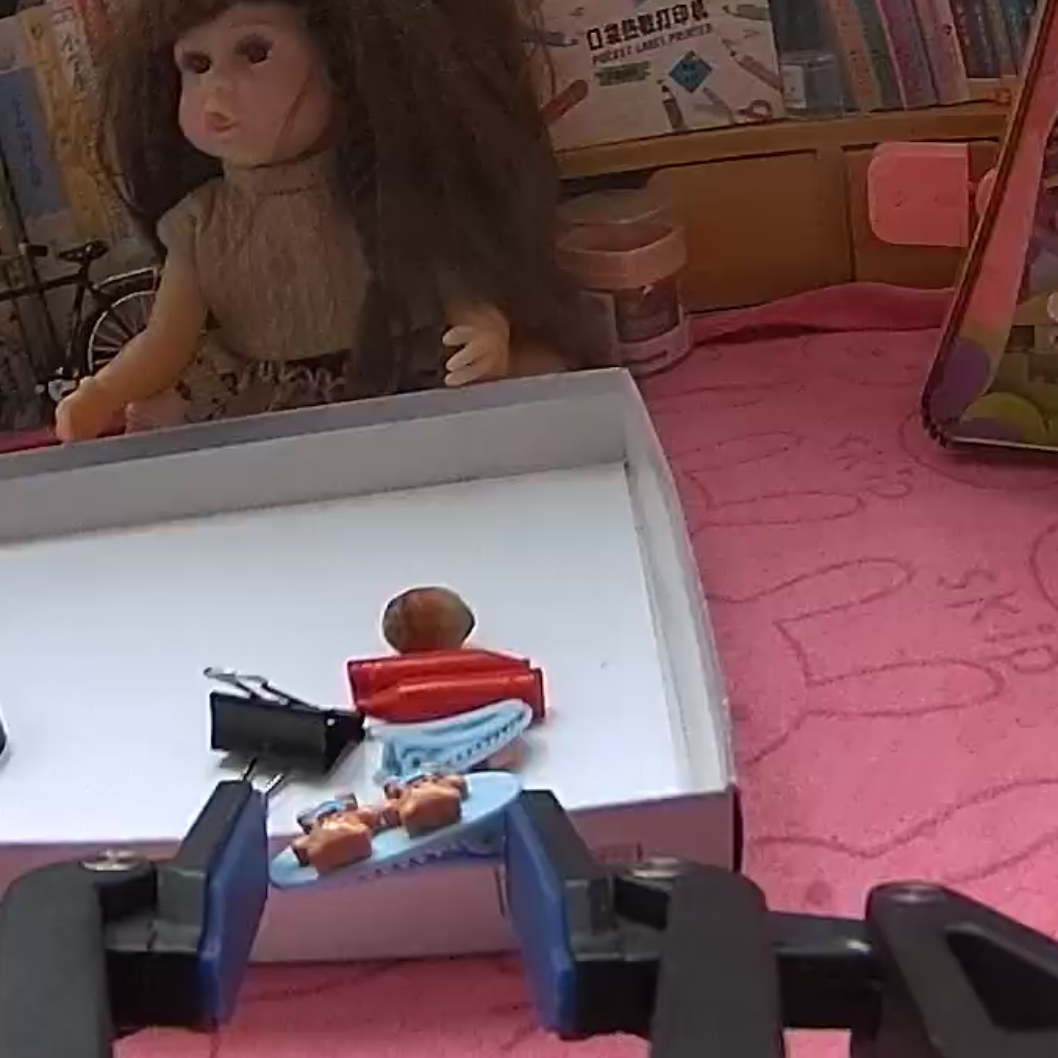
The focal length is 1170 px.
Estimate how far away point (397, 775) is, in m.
0.258
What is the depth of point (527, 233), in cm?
42.7
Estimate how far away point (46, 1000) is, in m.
0.072
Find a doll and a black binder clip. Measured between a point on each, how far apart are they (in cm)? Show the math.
Doll: pixel (322, 132), depth ≈ 42.2 cm
Black binder clip: pixel (261, 724), depth ≈ 27.7 cm
Offset across the image ≈ 19.7 cm
Depth offset = 42.2 - 27.7 = 14.5 cm
Total distance = √(offset across the image² + depth offset²) = √(19.7² + 14.5²) = 24.5 cm
